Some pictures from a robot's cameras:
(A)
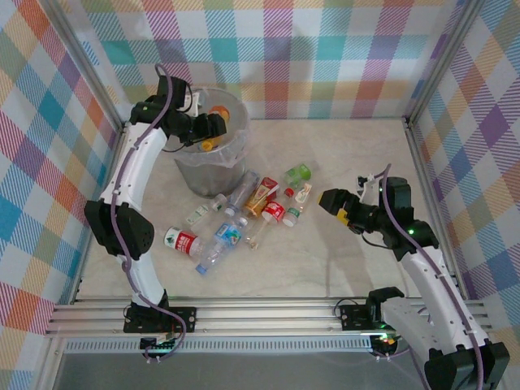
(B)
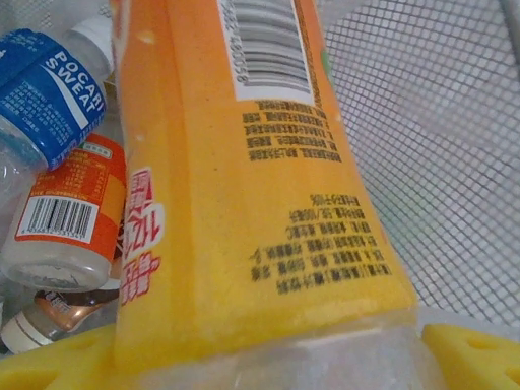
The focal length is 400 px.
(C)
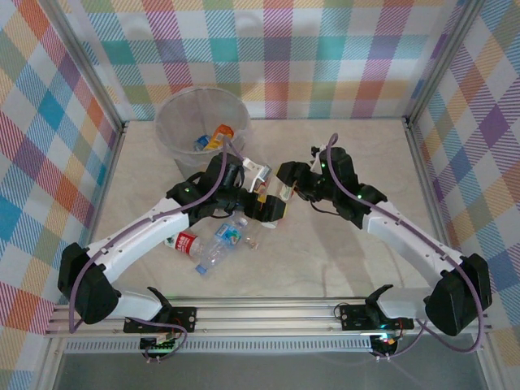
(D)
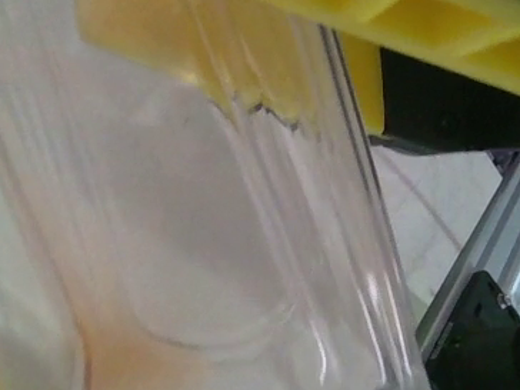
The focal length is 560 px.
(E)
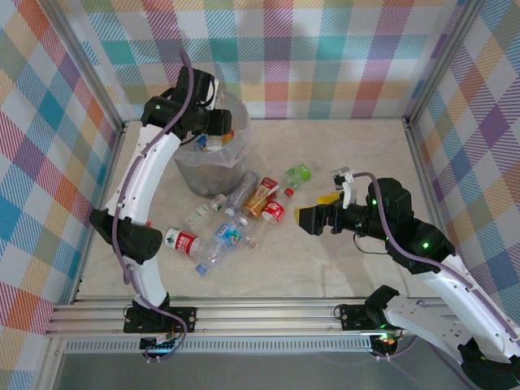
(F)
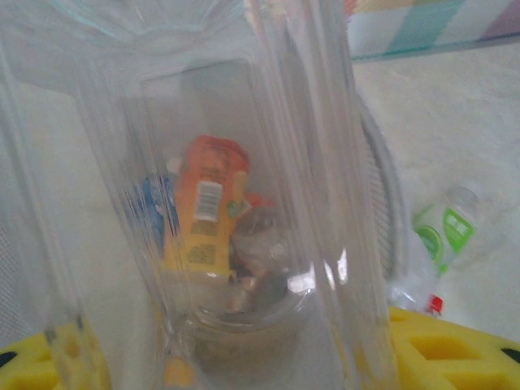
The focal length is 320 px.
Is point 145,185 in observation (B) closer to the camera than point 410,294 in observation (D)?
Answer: yep
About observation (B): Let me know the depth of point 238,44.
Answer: 7.8 centimetres
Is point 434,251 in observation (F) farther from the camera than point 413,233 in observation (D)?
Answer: nope
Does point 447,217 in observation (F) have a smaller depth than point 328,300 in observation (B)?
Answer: nope
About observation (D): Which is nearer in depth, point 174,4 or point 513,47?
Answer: point 513,47
